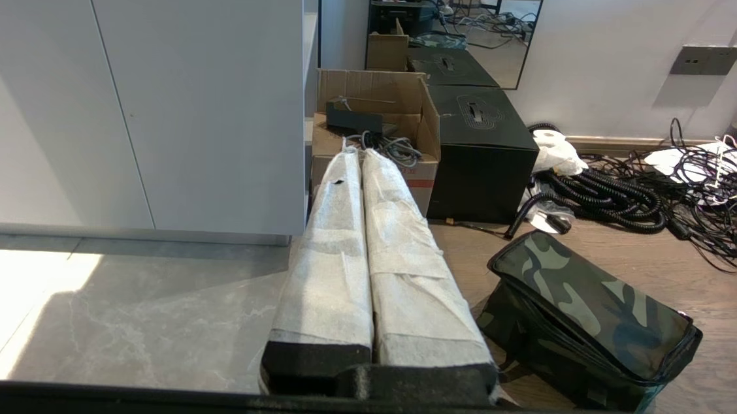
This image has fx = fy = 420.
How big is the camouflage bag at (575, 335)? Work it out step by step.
Actual span: about 23.8 cm
Edges: (548, 382), (611, 275)
Span in pixels = sqrt((611 - 548)^2 + (382 - 275)^2) = 124 px
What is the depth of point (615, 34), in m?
1.26
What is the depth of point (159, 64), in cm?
73.0
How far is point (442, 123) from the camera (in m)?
1.14
